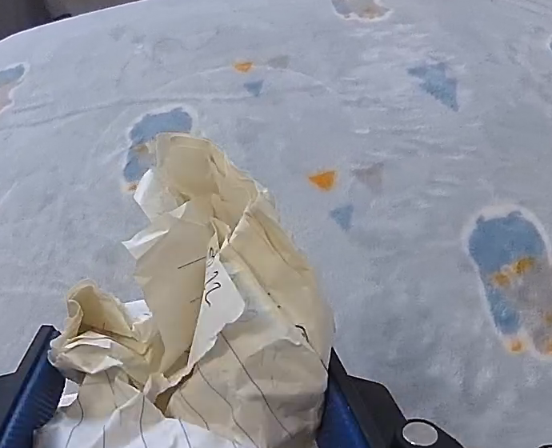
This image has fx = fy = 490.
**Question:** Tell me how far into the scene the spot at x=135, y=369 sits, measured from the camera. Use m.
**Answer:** 0.098 meters

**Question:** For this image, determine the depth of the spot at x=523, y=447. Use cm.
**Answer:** 17.3 centimeters

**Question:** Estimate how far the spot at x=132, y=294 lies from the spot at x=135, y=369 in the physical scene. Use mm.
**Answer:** 150 millimeters

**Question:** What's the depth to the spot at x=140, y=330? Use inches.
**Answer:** 4.1 inches

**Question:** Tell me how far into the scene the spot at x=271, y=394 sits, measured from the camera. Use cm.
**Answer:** 9.2 centimeters

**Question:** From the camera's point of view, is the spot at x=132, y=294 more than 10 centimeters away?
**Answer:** yes

